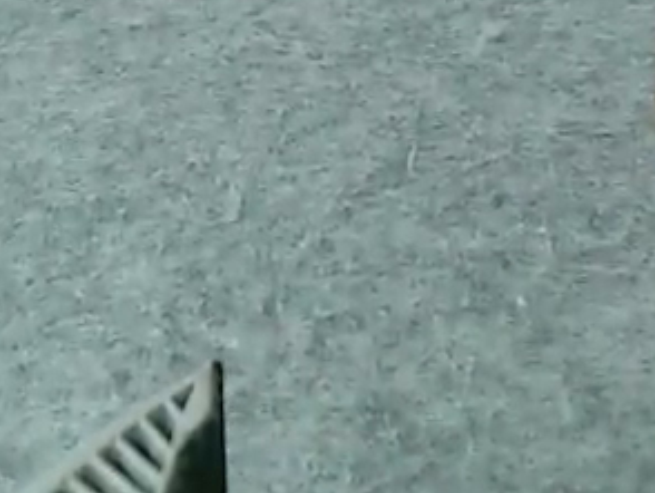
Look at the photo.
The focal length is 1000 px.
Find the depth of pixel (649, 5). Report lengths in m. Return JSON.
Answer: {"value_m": 0.434}
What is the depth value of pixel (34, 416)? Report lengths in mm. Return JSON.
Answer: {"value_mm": 319}
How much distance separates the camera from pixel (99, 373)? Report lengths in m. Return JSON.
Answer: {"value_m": 0.325}
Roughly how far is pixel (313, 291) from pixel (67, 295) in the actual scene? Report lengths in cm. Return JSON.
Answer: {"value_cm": 8.5}
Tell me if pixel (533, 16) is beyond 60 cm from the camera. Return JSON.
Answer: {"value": false}
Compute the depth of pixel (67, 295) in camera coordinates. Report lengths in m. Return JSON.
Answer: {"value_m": 0.347}
